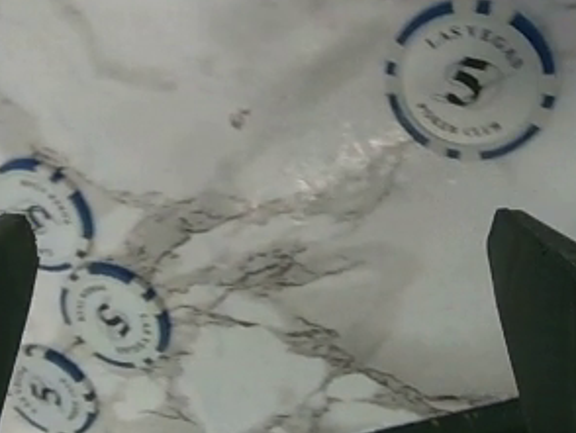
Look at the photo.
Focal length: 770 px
* **real distance the surface at 516,218 to the surface at 18,420:** 23.9 centimeters
* **real distance the surface at 214,100 to the surface at 77,412:** 14.6 centimeters
* **real distance the surface at 279,347 to the surface at 224,44:** 9.8 centimeters
* **the surface at 18,420 camera distance:** 30.9 centimeters
* **the surface at 77,412 farther than the surface at 516,218 by:** 15.6 centimeters
* **the surface at 279,347 observed depth:** 24.4 centimeters
* **measured depth of the surface at 484,85:** 18.1 centimeters
* **the surface at 214,100 depth:** 20.9 centimeters
